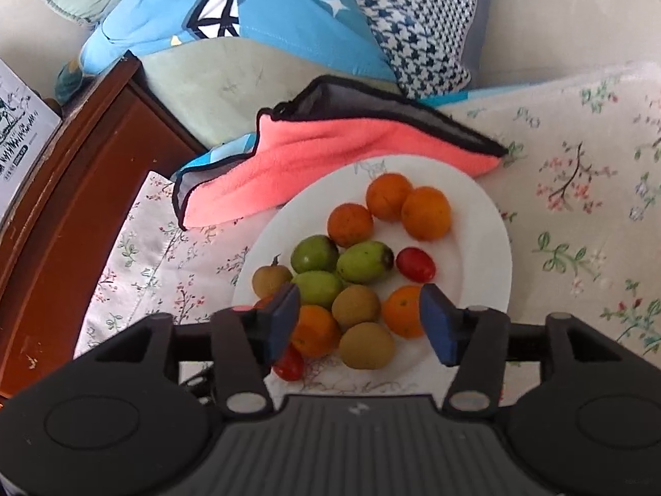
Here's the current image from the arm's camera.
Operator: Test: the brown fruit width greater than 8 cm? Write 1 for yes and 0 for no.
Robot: 0
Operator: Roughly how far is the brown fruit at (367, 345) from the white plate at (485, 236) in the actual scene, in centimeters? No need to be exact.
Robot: About 9 cm.
